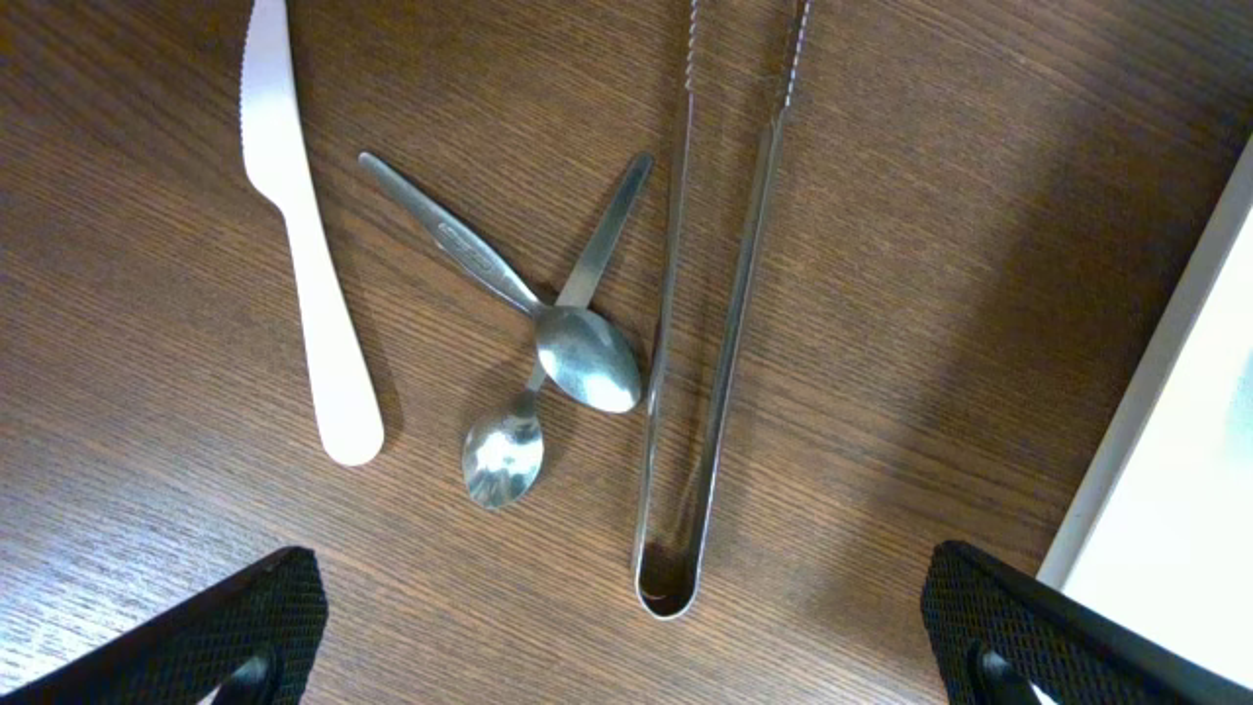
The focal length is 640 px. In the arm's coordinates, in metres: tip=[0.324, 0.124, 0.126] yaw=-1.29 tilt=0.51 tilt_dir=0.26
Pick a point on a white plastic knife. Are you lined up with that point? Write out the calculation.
White plastic knife: pixel (277, 163)
Going straight down, the gripper lands at: (620, 467)
Error right in the image ≈ -0.124 m
Error up in the image ≈ 0.109 m
Image right, in the arm's axes = (cos(yaw), sin(yaw)) = (cos(-1.29), sin(-1.29)) = (0.277, -0.961)
Image up, in the arm's axes = (-sin(yaw), cos(yaw)) = (0.961, 0.277)
Move = error right · image right + error up · image up = -0.124 · (0.277, -0.961) + 0.109 · (0.961, 0.277) = (0.070, 0.149) m
Target = tip + move = (0.324, 0.124) + (0.070, 0.149) = (0.394, 0.273) m
Distance to move = √(0.070² + 0.149²) = 0.165 m
Lined up (within 0.02 m)? 0.165 ≥ 0.02, so no
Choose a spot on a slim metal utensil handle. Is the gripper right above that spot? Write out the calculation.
Slim metal utensil handle: pixel (668, 606)
Going straight down, the gripper lands at: (620, 467)
Error right in the image ≈ 0.018 m
Error up in the image ≈ -0.050 m
Image right, in the arm's axes = (cos(yaw), sin(yaw)) = (cos(-1.29), sin(-1.29)) = (0.277, -0.961)
Image up, in the arm's axes = (-sin(yaw), cos(yaw)) = (0.961, 0.277)
Move = error right · image right + error up · image up = 0.018 · (0.277, -0.961) + (-0.050) · (0.961, 0.277) = (-0.043, -0.031) m
Target = tip + move = (0.324, 0.124) + (-0.043, -0.031) = (0.281, 0.093) m
Distance to move = √((-0.043)² + (-0.031)²) = 0.053 m
Lined up (within 0.02 m)? 0.053 ≥ 0.02, so no
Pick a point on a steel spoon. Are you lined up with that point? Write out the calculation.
Steel spoon: pixel (580, 343)
Going straight down, the gripper lands at: (620, 467)
Error right in the image ≈ -0.013 m
Error up in the image ≈ 0.044 m
Image right, in the arm's axes = (cos(yaw), sin(yaw)) = (cos(-1.29), sin(-1.29)) = (0.277, -0.961)
Image up, in the arm's axes = (-sin(yaw), cos(yaw)) = (0.961, 0.277)
Move = error right · image right + error up · image up = -0.013 · (0.277, -0.961) + 0.044 · (0.961, 0.277) = (0.039, 0.025) m
Target = tip + move = (0.324, 0.124) + (0.039, 0.025) = (0.363, 0.149) m
Distance to move = √(0.039² + 0.025²) = 0.046 m
Lined up (within 0.02 m)? 0.046 ≥ 0.02, so no
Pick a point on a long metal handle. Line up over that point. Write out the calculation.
Long metal handle: pixel (459, 241)
Going straight down, the gripper lands at: (620, 467)
Error right in the image ≈ -0.059 m
Error up in the image ≈ 0.081 m
Image right, in the arm's axes = (cos(yaw), sin(yaw)) = (cos(-1.29), sin(-1.29)) = (0.277, -0.961)
Image up, in the arm's axes = (-sin(yaw), cos(yaw)) = (0.961, 0.277)
Move = error right · image right + error up · image up = -0.059 · (0.277, -0.961) + 0.081 · (0.961, 0.277) = (0.061, 0.079) m
Target = tip + move = (0.324, 0.124) + (0.061, 0.079) = (0.385, 0.203) m
Distance to move = √(0.061² + 0.079²) = 0.100 m
Lined up before moving (within 0.02 m)? 0.100 ≥ 0.02, so no
